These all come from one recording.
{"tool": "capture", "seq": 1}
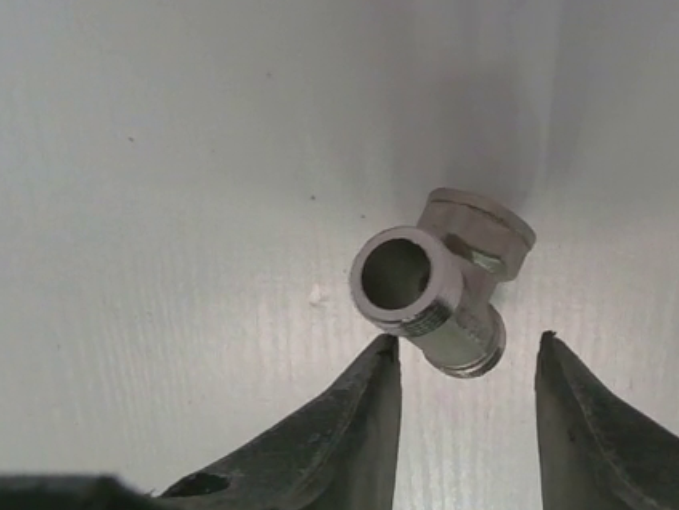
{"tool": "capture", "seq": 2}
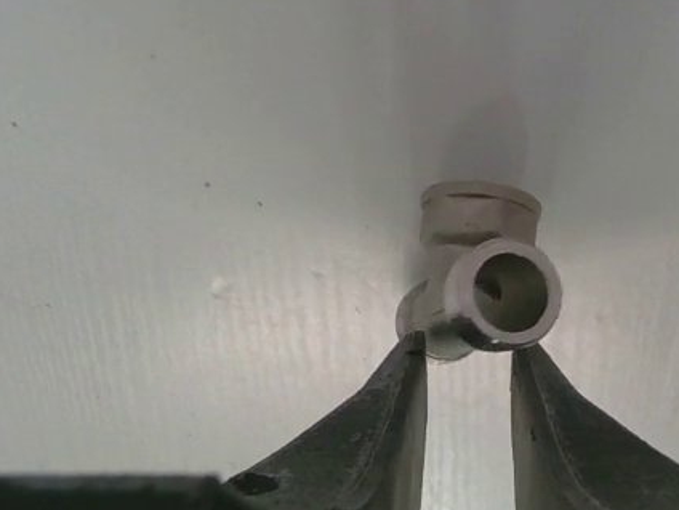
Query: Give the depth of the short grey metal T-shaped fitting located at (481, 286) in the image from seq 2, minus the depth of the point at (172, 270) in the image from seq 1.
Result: -5.1cm.
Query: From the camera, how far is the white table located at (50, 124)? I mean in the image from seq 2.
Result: Approx. 16.8cm.
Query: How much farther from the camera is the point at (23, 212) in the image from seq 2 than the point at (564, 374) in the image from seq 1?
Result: 6.9cm.
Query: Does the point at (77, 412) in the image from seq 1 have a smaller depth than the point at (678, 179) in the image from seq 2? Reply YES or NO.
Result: NO.
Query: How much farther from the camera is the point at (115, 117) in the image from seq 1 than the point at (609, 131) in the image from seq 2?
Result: 2.5cm.
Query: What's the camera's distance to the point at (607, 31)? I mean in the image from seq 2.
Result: Approx. 13.6cm.
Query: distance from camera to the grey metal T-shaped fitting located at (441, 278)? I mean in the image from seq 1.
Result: Approx. 11.9cm.
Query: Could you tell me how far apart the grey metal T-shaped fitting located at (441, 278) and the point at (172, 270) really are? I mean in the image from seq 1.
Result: Approx. 8.8cm.
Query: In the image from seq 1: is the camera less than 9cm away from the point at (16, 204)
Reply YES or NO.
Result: NO.
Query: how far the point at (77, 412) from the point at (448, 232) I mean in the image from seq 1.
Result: Approx. 12.7cm.
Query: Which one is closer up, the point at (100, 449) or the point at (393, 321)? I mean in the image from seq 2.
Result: The point at (393, 321).
